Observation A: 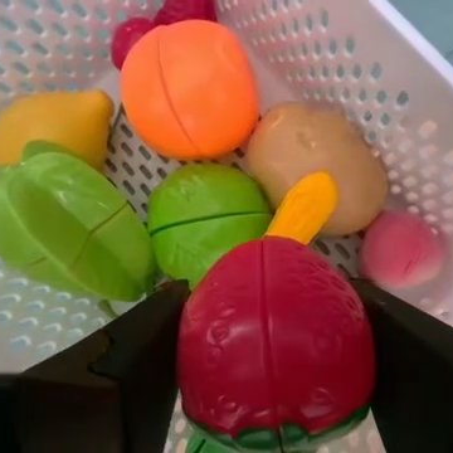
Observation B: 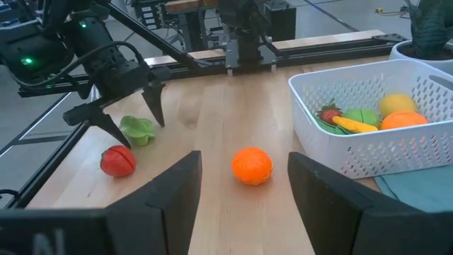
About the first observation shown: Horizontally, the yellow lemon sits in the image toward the left.
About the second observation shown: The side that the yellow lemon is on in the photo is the right.
